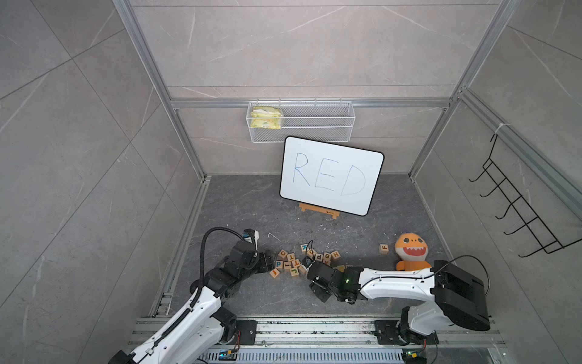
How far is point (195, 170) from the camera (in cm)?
121.3
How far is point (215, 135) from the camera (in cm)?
108.0
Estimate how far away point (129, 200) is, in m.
0.748
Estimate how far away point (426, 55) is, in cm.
81.1
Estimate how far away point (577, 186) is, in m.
0.538
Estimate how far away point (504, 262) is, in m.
0.734
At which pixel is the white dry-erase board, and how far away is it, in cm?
(316, 173), 98.1 cm
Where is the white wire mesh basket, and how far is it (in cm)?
(271, 121), 88.8 cm
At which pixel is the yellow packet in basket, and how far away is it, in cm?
(266, 118), 88.8 cm
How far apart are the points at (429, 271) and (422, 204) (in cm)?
80.2
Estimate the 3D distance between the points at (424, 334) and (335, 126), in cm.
75.0
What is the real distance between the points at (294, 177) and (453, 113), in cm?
74.3
